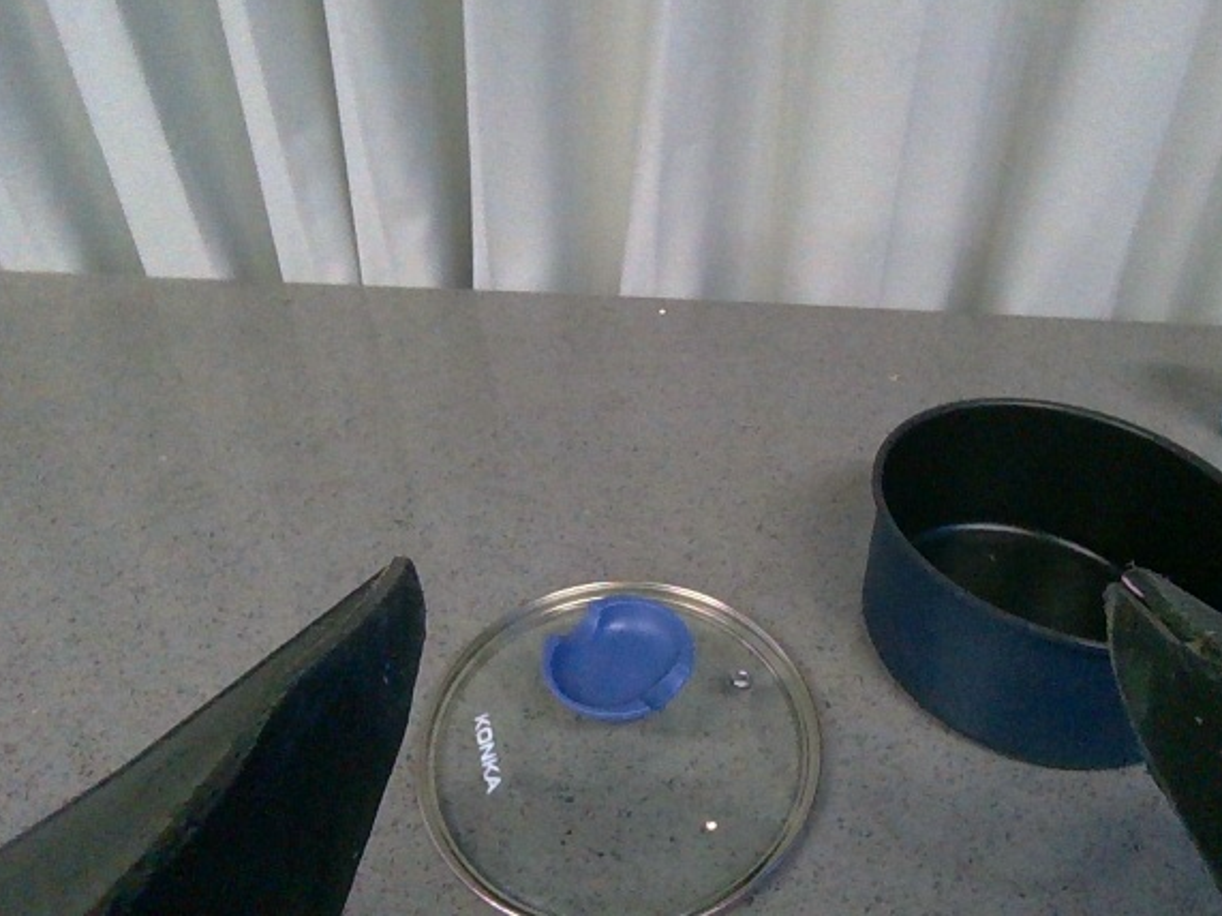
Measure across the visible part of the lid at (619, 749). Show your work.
Real size ≈ 16.2 cm
Edges: (424, 749), (820, 749)
Size in the image = 820 - 424 = 396 px
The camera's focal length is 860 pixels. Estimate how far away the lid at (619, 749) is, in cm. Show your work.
Distance from the camera = focal length * real size / size in the image = 860 * 16.2 / 396 = 35.2 cm
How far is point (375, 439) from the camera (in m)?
0.552
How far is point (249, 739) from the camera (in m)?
0.069
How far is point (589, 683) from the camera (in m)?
0.329
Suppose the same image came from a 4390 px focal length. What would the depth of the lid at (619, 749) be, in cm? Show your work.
Distance from the camera = focal length * real size / size in the image = 4390 * 16.2 / 396 = 179.6 cm
